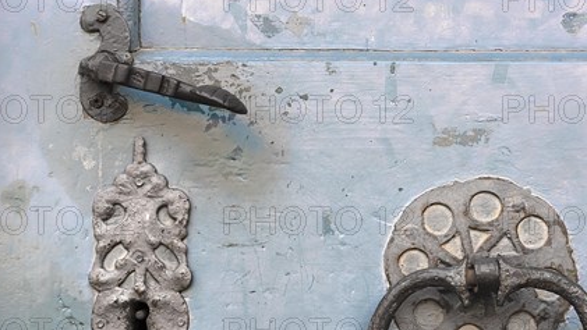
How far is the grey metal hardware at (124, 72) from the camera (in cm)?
72.4
